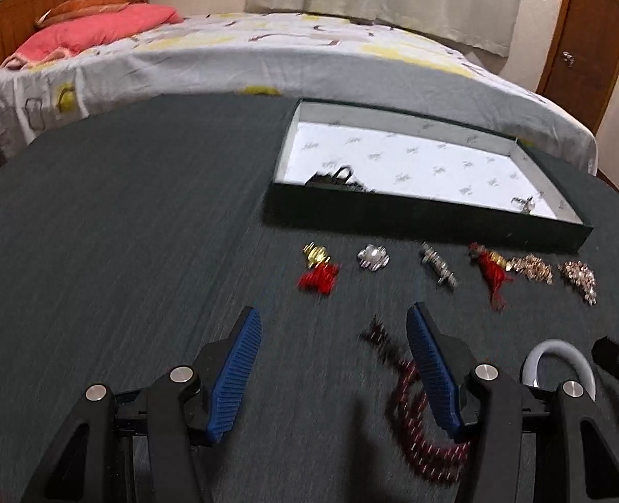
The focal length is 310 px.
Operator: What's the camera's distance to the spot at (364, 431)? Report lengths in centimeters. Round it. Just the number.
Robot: 14
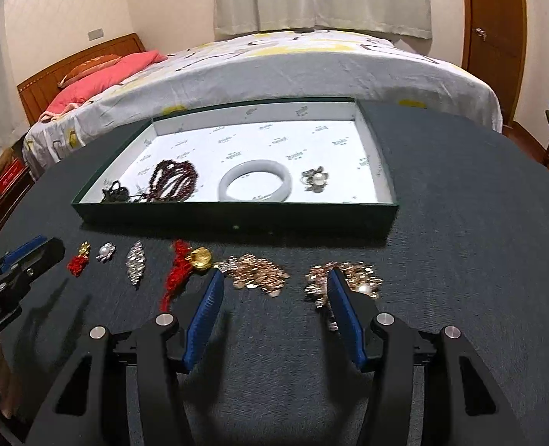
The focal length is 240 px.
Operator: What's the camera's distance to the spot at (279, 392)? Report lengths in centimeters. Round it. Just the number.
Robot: 11
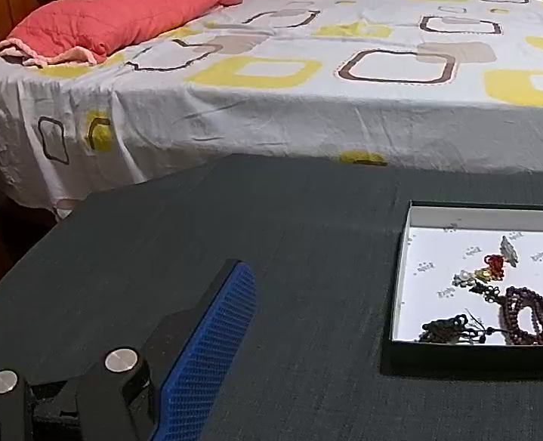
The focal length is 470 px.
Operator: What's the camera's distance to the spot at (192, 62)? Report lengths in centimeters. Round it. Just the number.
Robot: 98
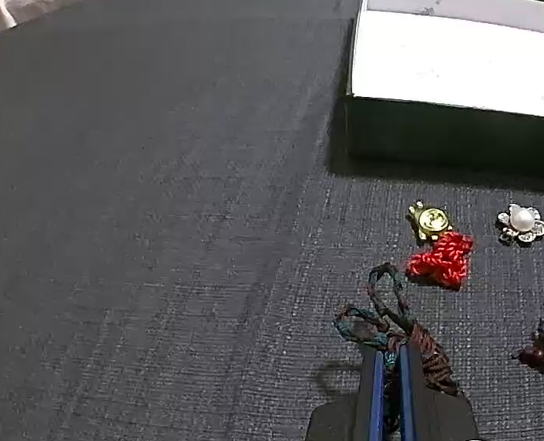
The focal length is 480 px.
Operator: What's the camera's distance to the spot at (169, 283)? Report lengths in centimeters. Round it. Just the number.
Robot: 18
